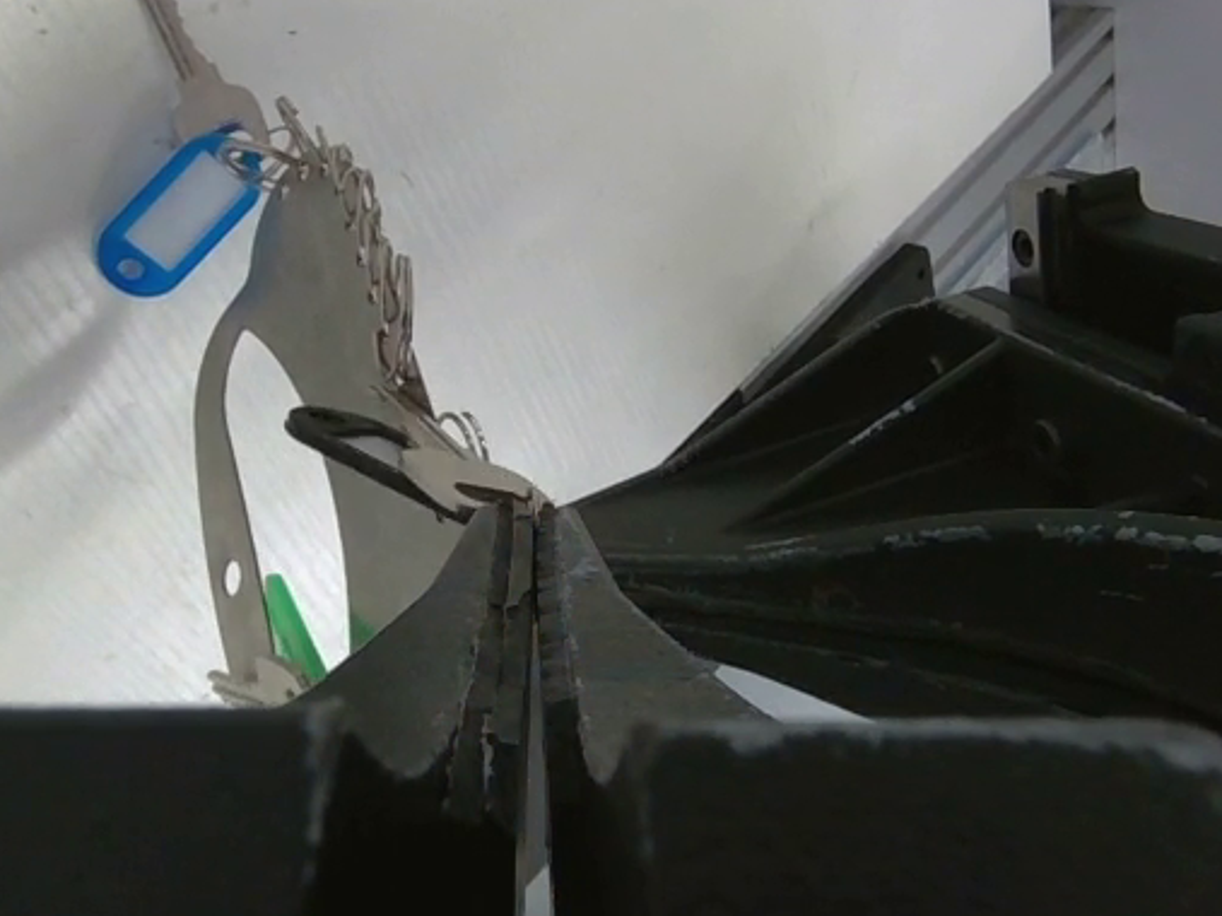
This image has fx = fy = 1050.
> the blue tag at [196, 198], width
23 millimeters.
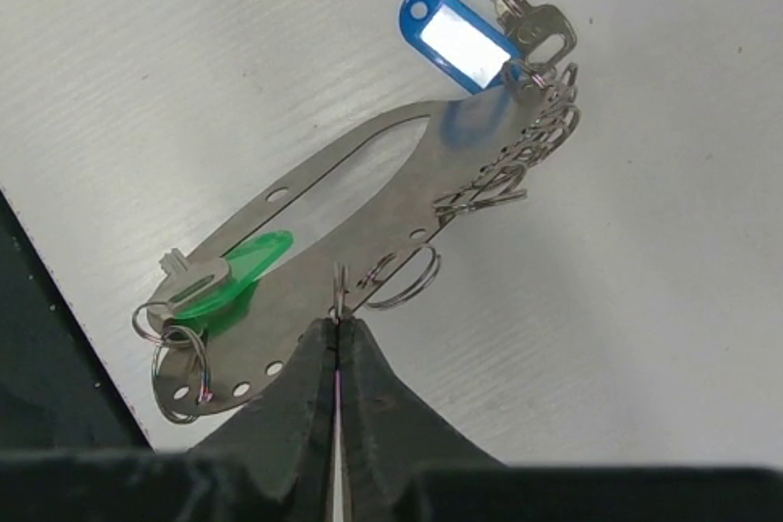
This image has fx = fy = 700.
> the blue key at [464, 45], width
22 millimeters.
